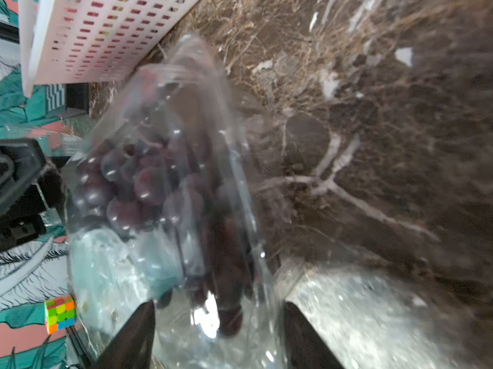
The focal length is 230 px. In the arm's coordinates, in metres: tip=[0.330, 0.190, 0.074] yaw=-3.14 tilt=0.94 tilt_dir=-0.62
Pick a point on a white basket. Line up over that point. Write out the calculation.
White basket: at (99, 16)
Where the gripper would land: (293, 275)
Gap right in the picture ≈ -0.102 m
Gap up in the picture ≈ 0.161 m
Picture right, in the arm's axes = (cos(yaw), sin(yaw)) = (cos(-3.14), sin(-3.14)) = (-1.000, -0.002)
Picture up, in the arm's axes = (-sin(yaw), cos(yaw)) = (0.002, -1.000)
Move = gap right × picture right + gap up × picture up = -0.102 × (-1.000, -0.002) + 0.161 × (0.002, -1.000) = (0.102, -0.161) m
Target = tip + move = (0.330, 0.190) + (0.102, -0.161) = (0.432, 0.029) m
Length of the move = √(0.102² + (-0.161)²) = 0.191 m
Already lined up (within 0.02 m)? 0.191 ≥ 0.02, so no
